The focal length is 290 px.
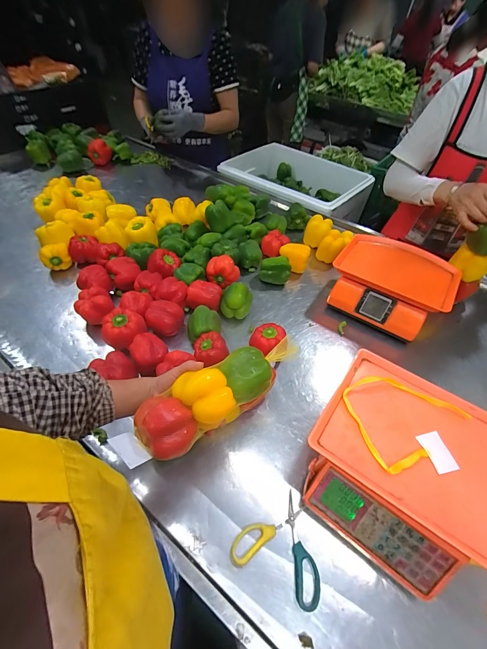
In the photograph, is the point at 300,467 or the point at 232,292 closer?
the point at 300,467

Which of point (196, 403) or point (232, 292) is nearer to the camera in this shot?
point (196, 403)

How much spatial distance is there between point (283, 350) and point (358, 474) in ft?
0.74

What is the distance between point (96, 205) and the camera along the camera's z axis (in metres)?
0.99

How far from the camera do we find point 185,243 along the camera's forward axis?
877 mm

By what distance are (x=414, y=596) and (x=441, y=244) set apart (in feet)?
2.98

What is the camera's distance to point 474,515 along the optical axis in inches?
15.65

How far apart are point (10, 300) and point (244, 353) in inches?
29.24

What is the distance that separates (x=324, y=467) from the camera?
0.46m

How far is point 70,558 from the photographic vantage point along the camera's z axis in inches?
7.39

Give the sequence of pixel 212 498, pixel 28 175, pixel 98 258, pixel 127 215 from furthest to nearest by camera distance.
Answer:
1. pixel 28 175
2. pixel 127 215
3. pixel 98 258
4. pixel 212 498

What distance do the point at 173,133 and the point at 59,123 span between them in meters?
0.86

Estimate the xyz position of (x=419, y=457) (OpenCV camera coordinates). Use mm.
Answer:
(270, 204, 440)

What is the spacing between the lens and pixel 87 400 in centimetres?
40.4

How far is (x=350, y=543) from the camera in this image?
0.45m

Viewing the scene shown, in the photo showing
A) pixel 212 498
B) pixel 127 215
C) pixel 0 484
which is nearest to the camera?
pixel 0 484

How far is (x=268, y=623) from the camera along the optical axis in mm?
394

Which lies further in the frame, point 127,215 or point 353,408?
point 127,215

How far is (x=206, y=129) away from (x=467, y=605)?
67.84 inches

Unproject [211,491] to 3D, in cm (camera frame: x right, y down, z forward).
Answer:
(-5.6, 29.6, 50.5)

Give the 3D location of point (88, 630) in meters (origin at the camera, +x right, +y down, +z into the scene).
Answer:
(-0.093, 0.184, 0.169)

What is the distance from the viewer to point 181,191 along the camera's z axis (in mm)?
1353

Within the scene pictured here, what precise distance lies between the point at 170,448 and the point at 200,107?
1.52m
